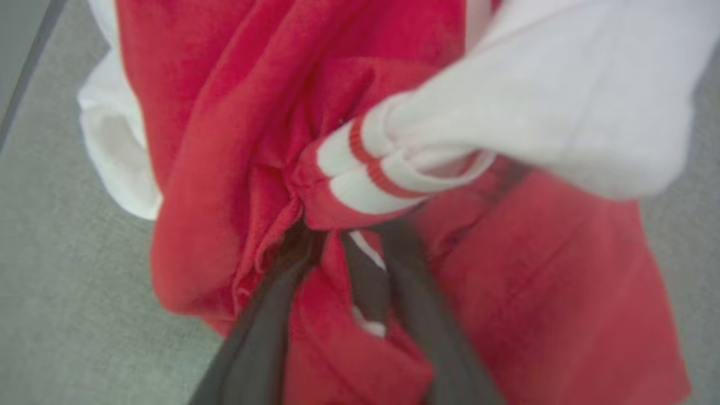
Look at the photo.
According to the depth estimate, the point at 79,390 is 11.4 centimeters from the camera.
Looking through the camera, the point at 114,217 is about 10.4 centimeters away.
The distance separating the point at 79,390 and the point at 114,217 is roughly 8.5 centimeters.
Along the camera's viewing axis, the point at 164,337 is 10.9 centimeters out.
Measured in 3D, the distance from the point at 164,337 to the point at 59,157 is 8.3 centimeters.
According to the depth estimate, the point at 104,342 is 10.9 centimeters from the camera.
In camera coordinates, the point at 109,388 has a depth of 11.2 centimeters.
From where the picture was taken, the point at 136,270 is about 10.5 centimeters away.
